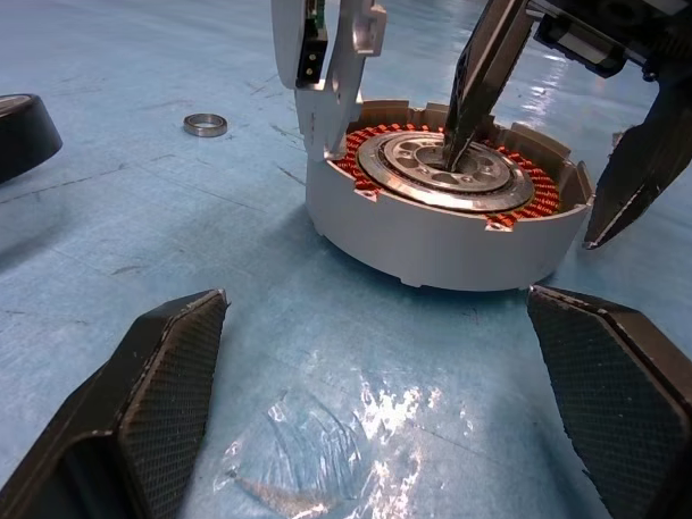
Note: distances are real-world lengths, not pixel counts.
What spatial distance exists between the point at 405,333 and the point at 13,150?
114mm

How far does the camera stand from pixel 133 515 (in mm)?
63

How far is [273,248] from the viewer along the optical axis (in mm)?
147

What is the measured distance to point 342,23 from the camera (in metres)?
0.105

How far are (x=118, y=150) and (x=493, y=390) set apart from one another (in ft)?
0.562

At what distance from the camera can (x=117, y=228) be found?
0.471 feet

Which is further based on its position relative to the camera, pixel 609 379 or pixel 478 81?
pixel 478 81

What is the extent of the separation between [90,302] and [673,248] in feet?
0.708

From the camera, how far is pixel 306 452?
9.0 cm

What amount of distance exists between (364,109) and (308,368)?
105mm

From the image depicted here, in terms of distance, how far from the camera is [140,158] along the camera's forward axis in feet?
0.601

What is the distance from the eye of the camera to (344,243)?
0.134 m

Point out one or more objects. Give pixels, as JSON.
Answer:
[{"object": "small thin ring", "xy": [205, 124]}]

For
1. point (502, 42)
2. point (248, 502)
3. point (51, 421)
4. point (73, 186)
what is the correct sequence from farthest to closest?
point (73, 186)
point (502, 42)
point (248, 502)
point (51, 421)

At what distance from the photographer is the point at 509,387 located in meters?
0.112

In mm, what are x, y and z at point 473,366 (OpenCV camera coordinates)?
(33, 28, 116)

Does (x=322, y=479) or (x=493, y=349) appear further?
(x=493, y=349)

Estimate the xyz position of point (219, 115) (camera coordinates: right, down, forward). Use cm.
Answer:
(-6.6, -7.5, 23.2)
